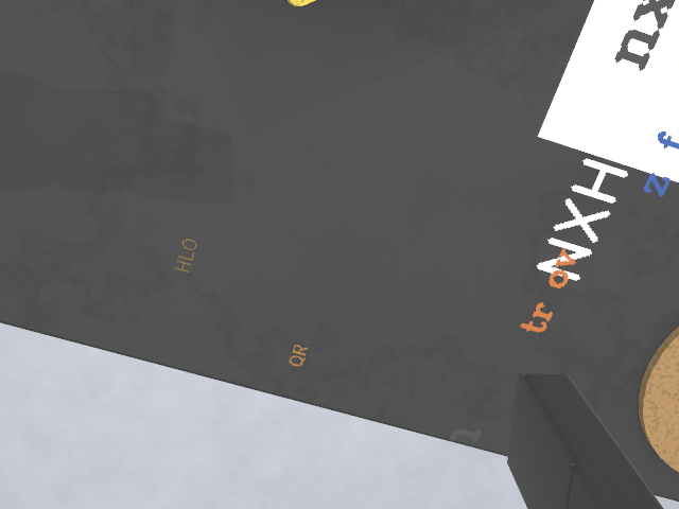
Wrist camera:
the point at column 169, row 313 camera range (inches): 11.1
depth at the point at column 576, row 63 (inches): 10.5
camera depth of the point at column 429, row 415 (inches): 12.1
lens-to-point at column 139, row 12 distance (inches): 9.7
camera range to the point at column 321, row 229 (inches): 10.9
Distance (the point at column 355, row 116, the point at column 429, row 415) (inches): 5.0
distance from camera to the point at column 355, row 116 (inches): 10.5
